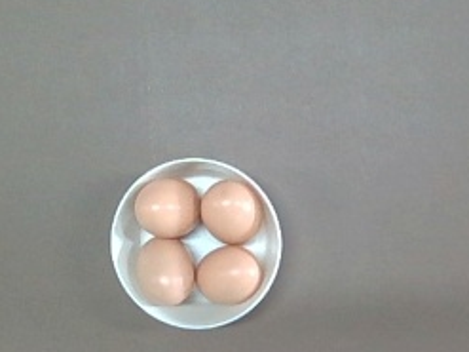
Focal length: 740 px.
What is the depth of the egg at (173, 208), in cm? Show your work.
Actual size ≈ 4.3 cm
Edge pixels: (135, 208), (198, 208)
Apparent size = 198 - 135 = 63 px
Depth = focal length * actual size / apparent size = 740 * 4.3 / 63 = 50.5 cm
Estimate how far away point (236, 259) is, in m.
0.517
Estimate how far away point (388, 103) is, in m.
0.544
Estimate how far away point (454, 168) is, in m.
0.549
